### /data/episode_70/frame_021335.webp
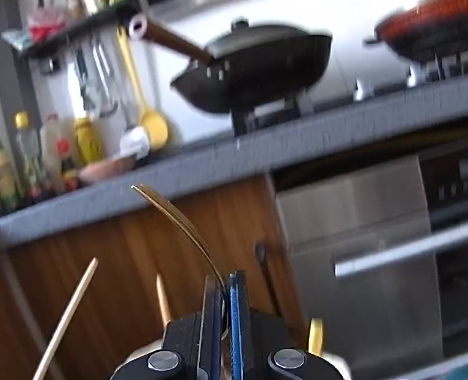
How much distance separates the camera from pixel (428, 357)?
48.8 centimeters.
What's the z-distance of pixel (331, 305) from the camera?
The depth is 49.4 centimeters.
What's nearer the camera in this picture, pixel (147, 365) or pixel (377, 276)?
Pixel (147, 365) is nearer the lens.
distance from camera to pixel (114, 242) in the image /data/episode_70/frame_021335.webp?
52.2 centimeters or so.
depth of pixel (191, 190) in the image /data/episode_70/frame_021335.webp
About 46.6 centimeters from the camera.
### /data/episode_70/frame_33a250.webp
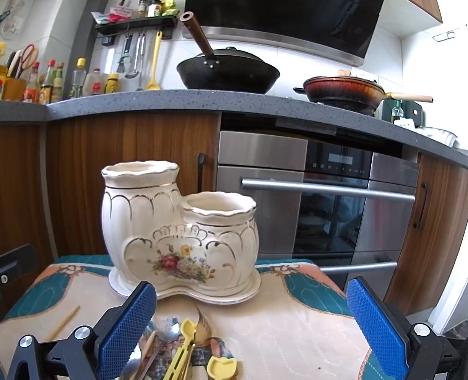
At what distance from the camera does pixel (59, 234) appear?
It's about 50.7 centimeters away.
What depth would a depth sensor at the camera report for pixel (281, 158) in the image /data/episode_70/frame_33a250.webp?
It's 51.4 centimeters away.
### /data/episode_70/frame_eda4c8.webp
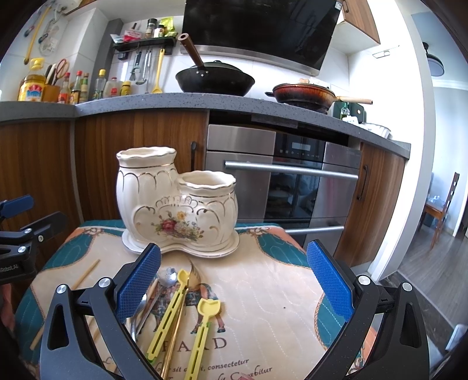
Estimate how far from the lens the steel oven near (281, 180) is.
It's 55.3 centimeters away.
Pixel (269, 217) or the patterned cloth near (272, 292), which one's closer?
The patterned cloth near (272, 292) is closest.
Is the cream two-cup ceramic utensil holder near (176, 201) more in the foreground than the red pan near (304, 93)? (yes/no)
yes
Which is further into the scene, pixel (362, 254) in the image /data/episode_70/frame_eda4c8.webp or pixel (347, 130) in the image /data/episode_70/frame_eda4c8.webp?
My answer is pixel (362, 254) in the image /data/episode_70/frame_eda4c8.webp.
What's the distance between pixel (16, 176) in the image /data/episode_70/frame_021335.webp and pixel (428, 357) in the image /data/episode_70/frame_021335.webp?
About 105.5 centimeters.
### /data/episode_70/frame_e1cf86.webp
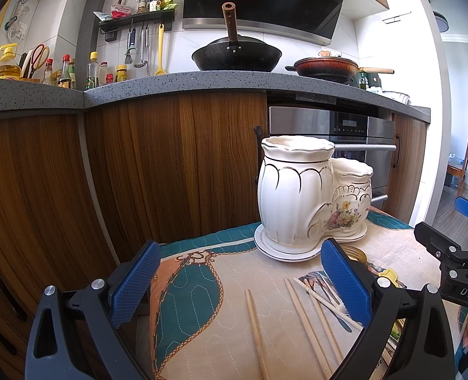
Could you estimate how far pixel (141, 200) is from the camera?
Its depth is about 45.9 centimeters.
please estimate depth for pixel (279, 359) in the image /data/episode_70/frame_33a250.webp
16.4 centimeters from the camera.
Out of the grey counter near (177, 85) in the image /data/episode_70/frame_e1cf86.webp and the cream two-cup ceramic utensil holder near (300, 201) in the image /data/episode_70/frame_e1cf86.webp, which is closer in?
The cream two-cup ceramic utensil holder is the nearer one.
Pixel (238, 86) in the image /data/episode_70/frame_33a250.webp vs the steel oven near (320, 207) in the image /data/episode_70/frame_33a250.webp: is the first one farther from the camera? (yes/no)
yes
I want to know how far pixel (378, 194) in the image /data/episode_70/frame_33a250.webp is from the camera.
Roughly 50.2 centimeters from the viewpoint.
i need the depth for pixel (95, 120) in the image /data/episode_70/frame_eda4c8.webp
Around 39.7 centimeters.
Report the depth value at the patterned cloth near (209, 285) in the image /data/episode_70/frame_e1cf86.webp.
20.4 centimeters or so.
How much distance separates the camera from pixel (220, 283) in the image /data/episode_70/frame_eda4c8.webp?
The camera is 20.5 centimeters from pixel (220, 283) in the image /data/episode_70/frame_eda4c8.webp.
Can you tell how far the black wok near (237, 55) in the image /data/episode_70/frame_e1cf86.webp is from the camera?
That's 54.8 centimeters.
